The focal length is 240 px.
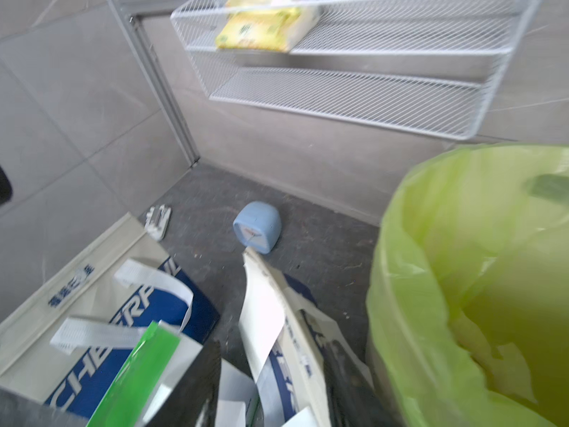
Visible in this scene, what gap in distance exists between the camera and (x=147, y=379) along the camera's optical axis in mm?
194

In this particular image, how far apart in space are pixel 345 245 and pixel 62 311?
47.8 cm

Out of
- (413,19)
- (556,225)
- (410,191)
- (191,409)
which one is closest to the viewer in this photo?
(191,409)

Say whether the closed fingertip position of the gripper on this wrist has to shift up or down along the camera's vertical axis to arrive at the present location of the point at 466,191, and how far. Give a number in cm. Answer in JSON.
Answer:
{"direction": "up", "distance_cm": 7.1}

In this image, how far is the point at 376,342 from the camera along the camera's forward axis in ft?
0.63

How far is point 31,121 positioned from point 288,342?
0.71 meters

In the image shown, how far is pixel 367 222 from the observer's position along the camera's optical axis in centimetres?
57.0

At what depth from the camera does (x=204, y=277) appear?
539 millimetres

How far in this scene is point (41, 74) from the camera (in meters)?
0.51

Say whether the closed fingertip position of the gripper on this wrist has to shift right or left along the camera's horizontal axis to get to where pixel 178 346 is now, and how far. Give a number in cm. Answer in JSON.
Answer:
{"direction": "left", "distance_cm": 9.5}

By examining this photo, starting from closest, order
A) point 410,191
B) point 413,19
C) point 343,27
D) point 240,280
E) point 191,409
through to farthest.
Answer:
point 191,409, point 410,191, point 413,19, point 343,27, point 240,280

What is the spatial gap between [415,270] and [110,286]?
1.134 feet

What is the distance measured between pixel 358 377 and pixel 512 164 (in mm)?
262

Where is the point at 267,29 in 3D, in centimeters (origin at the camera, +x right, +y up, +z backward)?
(-2.2, 20.9, -29.1)

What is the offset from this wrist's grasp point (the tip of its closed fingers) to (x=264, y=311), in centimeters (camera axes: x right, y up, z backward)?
(-1.6, -3.6, -13.1)

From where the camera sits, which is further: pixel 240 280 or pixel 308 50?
pixel 240 280

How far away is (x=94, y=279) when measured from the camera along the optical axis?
11.18 inches

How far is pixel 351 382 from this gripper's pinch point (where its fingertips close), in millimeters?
34

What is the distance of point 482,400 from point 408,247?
8.2 centimetres

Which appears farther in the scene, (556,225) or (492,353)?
(492,353)

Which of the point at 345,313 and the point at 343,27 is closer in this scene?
the point at 343,27

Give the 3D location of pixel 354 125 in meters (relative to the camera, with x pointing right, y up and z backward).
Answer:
(0.133, 0.156, -0.462)

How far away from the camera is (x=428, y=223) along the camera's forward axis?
250 mm

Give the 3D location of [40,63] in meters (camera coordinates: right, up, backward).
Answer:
(-0.535, 0.306, -0.500)

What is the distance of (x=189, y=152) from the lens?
0.86 m

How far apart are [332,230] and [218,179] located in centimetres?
40.4

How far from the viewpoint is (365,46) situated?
0.26 meters
